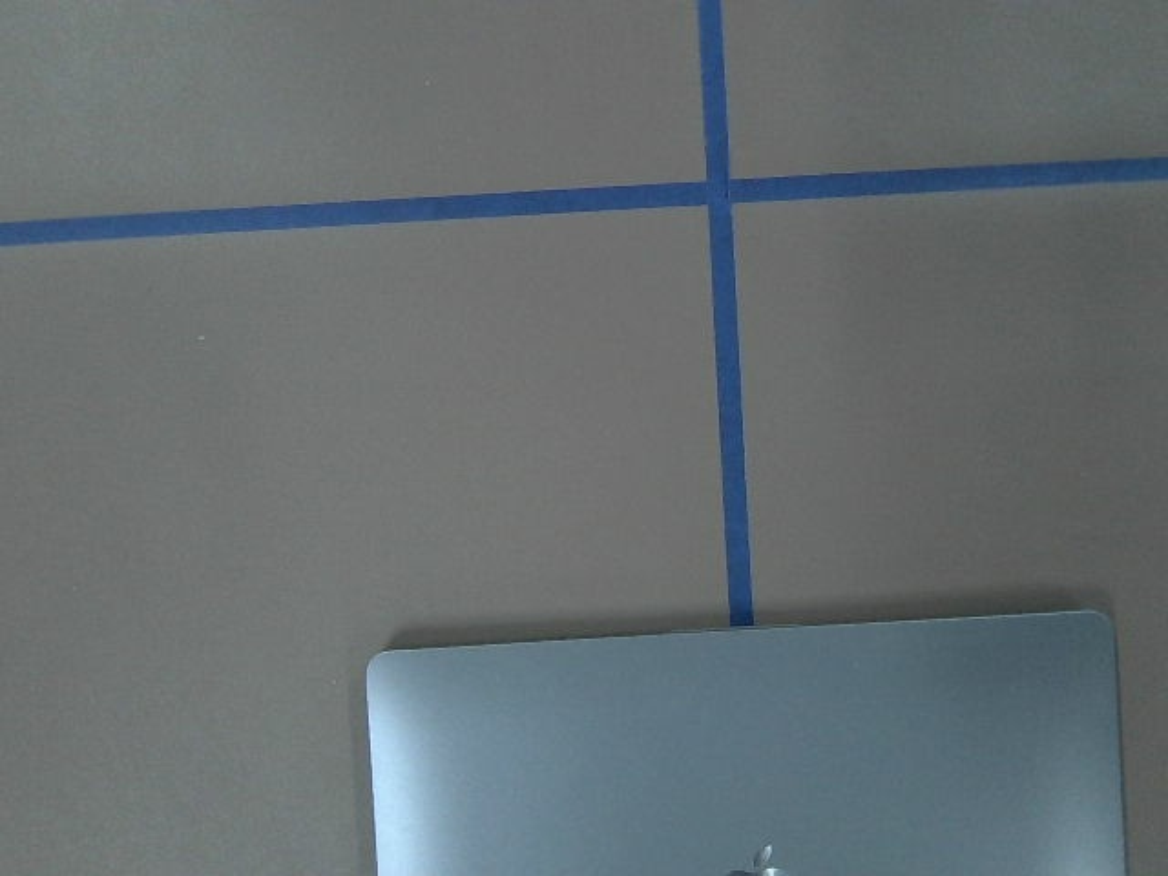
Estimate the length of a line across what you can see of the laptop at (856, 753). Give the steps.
Physical size ≈ 29.6 cm
Endpoints: (373, 775), (1117, 742)
Size in pixels = sqrt((1117 - 373)^2 + (775 - 742)^2) = 745 px
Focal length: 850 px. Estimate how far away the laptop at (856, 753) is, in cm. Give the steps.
Distance from the camera = focal length * physical size / size in pixels = 850 * 29.6 / 745 = 33.8 cm
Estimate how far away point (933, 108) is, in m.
0.344
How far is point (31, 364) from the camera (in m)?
0.351
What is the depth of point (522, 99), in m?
0.347
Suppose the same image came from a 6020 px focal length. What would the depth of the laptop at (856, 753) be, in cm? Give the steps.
Distance from the camera = focal length * physical size / size in pixels = 6020 * 29.6 / 745 = 239.2 cm
